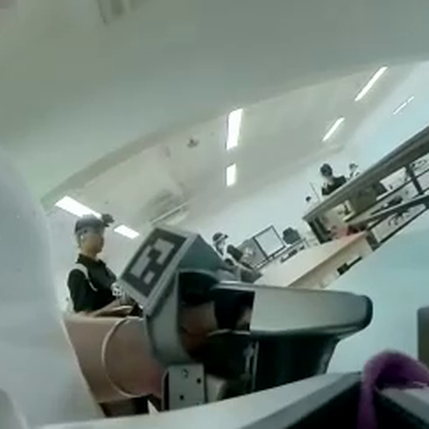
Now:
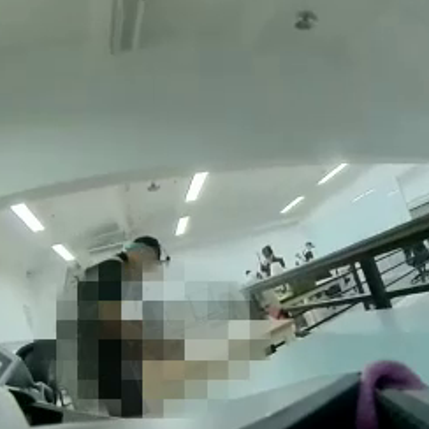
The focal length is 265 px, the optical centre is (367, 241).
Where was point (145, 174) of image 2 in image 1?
[177, 127]
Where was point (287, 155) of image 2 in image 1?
[318, 70]
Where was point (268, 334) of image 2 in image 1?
[338, 254]
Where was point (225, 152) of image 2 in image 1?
[253, 81]
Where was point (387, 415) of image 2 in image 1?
on the gripper
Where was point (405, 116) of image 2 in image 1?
out of view
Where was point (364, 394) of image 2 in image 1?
on the gripper
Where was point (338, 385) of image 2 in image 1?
on the gripper
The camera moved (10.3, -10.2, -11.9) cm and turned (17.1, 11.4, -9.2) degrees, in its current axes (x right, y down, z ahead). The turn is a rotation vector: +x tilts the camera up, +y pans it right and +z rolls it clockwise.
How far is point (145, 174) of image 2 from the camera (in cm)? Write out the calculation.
In image 1: (177, 127)
Lens distortion: too large to triangulate
Depth: about 180.6 cm
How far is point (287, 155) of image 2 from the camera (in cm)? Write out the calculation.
In image 1: (318, 70)
Lens distortion: too large to triangulate
Depth: about 266.8 cm
